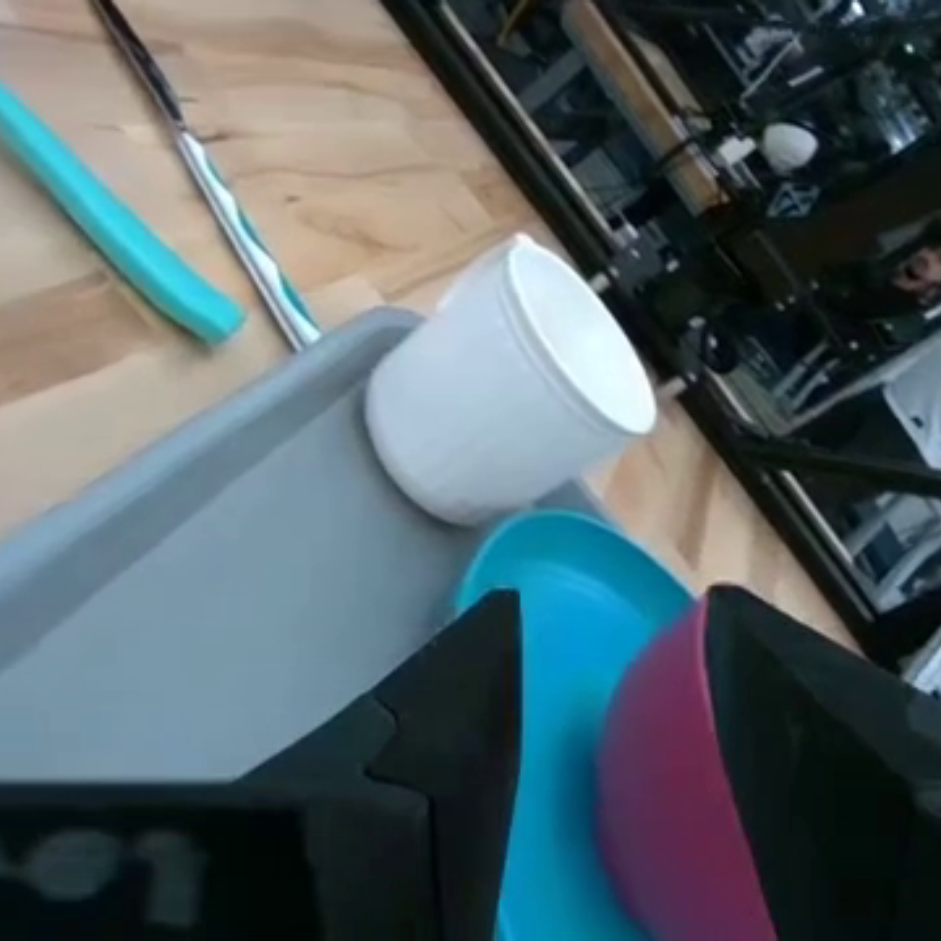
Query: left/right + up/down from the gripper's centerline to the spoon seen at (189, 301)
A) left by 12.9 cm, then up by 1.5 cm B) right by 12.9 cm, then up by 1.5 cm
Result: A)
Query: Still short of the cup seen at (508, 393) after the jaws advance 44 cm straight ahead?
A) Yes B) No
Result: B)
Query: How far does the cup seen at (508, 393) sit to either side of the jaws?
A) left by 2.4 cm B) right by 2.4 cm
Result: A)
